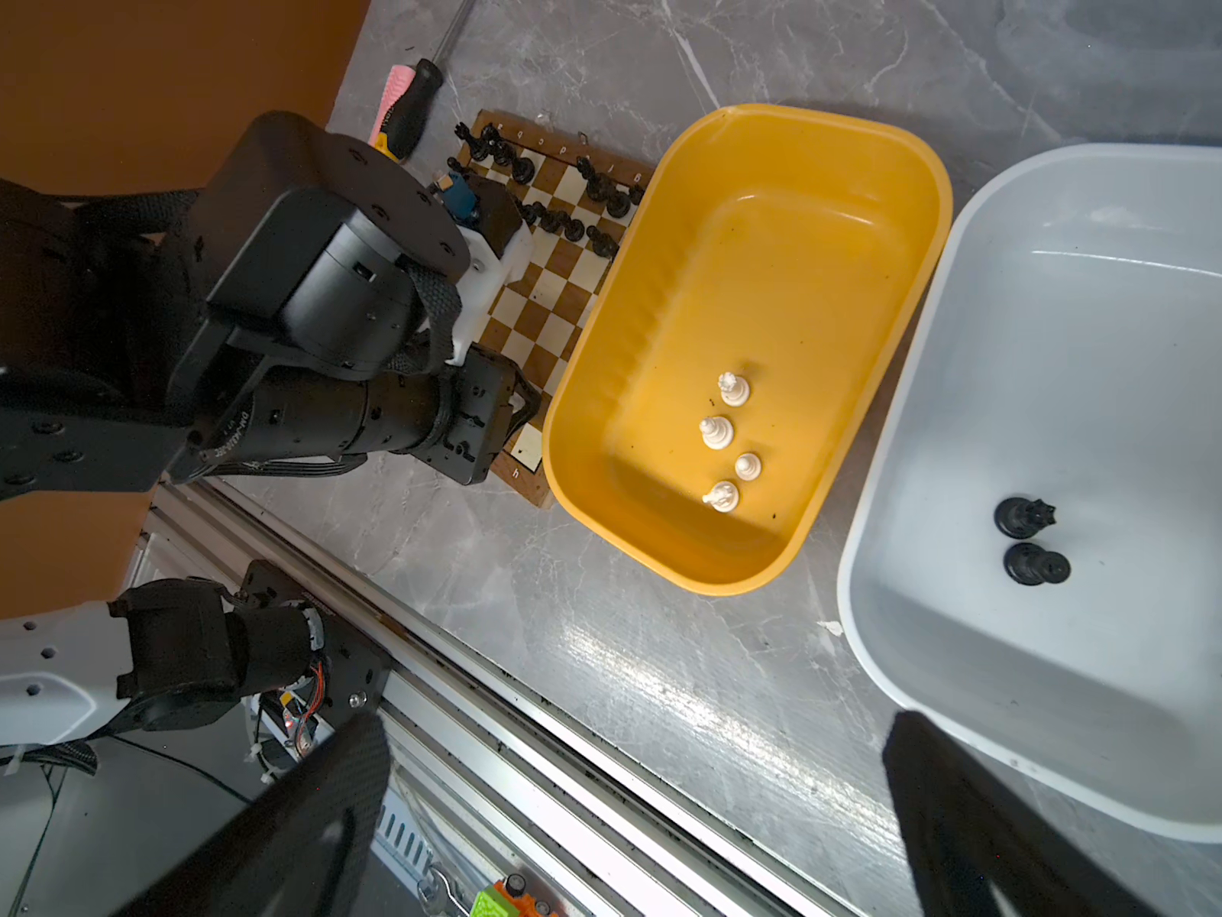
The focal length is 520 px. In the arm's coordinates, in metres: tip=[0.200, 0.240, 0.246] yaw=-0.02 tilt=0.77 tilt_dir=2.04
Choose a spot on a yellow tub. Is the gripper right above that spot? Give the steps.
Yellow tub: pixel (781, 246)
Where the gripper would land: (794, 609)
Offset right in the picture ≈ 0.006 m (measured parallel to the ground, though from here the point appears left of the landing spot)
Offset up in the picture ≈ 0.214 m
Picture right, in the arm's axes = (cos(yaw), sin(yaw)) = (cos(-0.02), sin(-0.02)) = (1.000, -0.020)
Picture up, in the arm's axes = (-sin(yaw), cos(yaw)) = (0.020, 1.000)
Move = offset right × picture right + offset up × picture up = 0.006 × (1.000, -0.020) + 0.214 × (0.020, 1.000) = (0.010, 0.214) m
New position = tip + move = (0.200, 0.240) + (0.010, 0.214) = (0.210, 0.454) m
Length of the move = √(0.010² + 0.214²) = 0.214 m
Lined up (within 0.02 m)? 0.214 ≥ 0.02, so no
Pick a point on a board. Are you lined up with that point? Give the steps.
Board: pixel (541, 310)
Where the gripper would land: (794, 609)
Offset right in the picture ≈ -0.171 m
Offset up in the picture ≈ 0.200 m
Picture right, in the arm's axes = (cos(yaw), sin(yaw)) = (cos(-0.02), sin(-0.02)) = (1.000, -0.020)
Picture up, in the arm's axes = (-sin(yaw), cos(yaw)) = (0.020, 1.000)
Move = offset right × picture right + offset up × picture up = -0.171 × (1.000, -0.020) + 0.200 × (0.020, 1.000) = (-0.167, 0.203) m
New position = tip + move = (0.200, 0.240) + (-0.167, 0.203) = (0.033, 0.443) m
Length of the move = √((-0.167)² + 0.203²) = 0.263 m
Lined up (within 0.02 m)? 0.263 ≥ 0.02, so no
